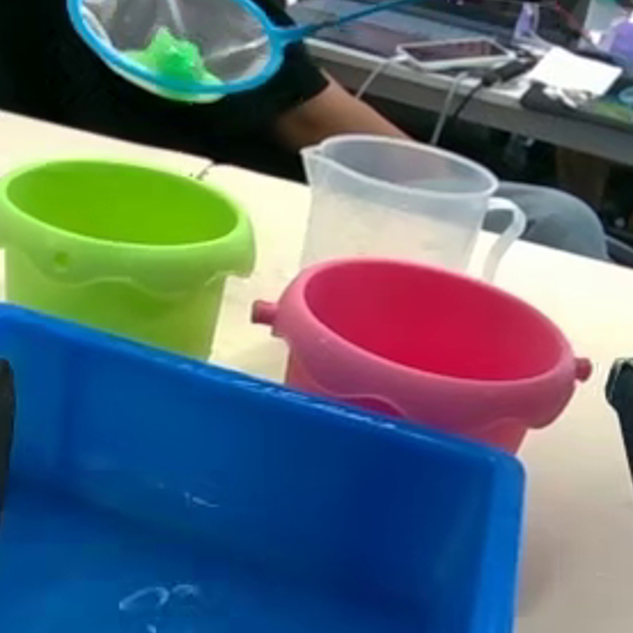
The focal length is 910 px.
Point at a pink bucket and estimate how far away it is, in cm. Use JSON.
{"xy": [420, 342], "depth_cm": 39.6}
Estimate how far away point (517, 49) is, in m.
1.386
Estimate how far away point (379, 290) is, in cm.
38.8
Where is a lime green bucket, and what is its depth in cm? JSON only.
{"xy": [115, 248], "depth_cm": 34.4}
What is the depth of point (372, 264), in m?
0.383
